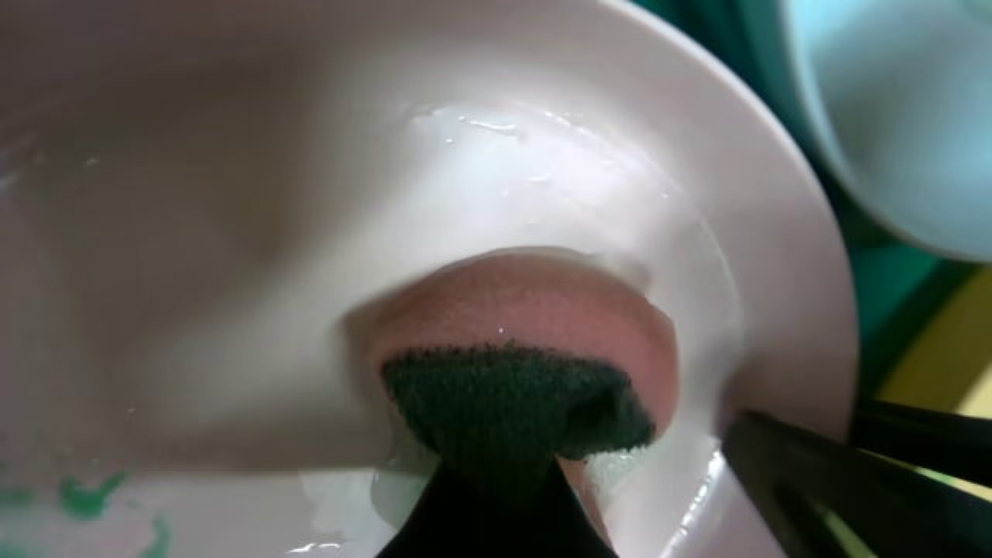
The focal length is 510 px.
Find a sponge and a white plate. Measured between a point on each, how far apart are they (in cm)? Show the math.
Sponge: at (521, 349), depth ≈ 8.5 cm
White plate: at (312, 148), depth ≈ 7.2 cm
Offset across the image ≈ 4.3 cm
Depth offset = 8.5 − 7.2 = 1.3 cm
Straight-line distance = √(offset across the image² + depth offset²) = √(4.3² + 1.3²) = 4.5 cm
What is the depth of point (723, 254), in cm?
9.3
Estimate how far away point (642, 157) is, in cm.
8.2
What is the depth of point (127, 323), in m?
0.073
